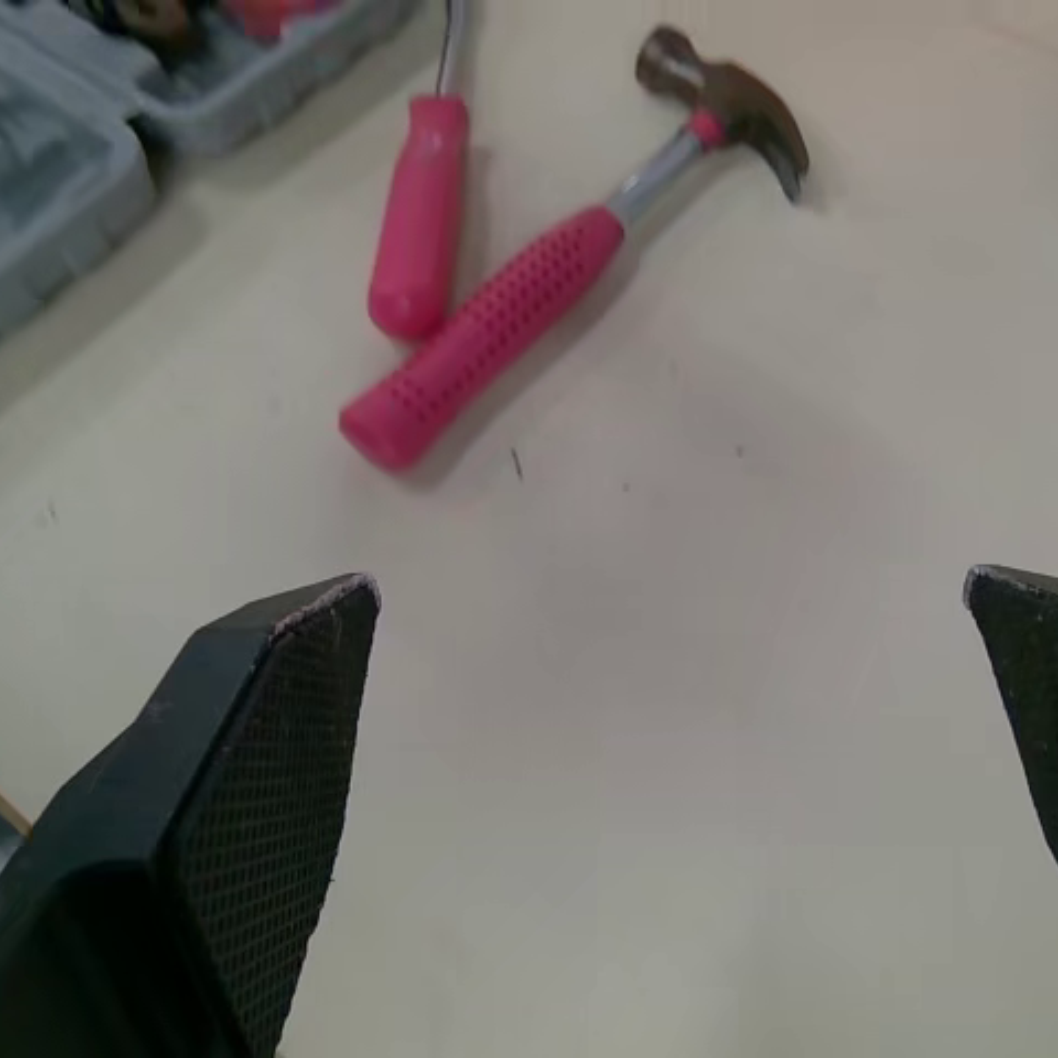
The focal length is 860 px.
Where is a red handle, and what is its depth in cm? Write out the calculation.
Pixel: (393, 424)
Edges: (463, 309), (512, 360)
Size in pixels = √((512 - 463)² + (360 - 309)²) = 71 px
Physical size ≈ 1.9 cm
Depth = focal length × physical size / size in pixels = 860 × 1.9 / 71 = 23.0 cm
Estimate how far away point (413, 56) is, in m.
0.287
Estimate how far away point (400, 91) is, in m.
0.280
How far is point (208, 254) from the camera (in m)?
0.249
